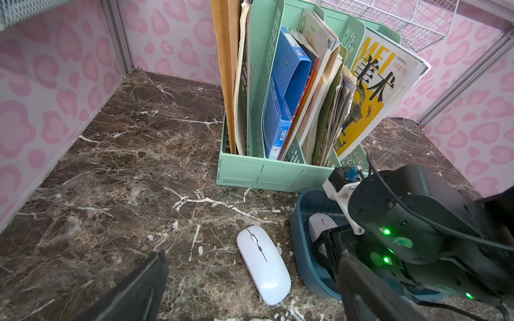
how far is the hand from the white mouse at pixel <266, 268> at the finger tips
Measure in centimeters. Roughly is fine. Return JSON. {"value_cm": 21}
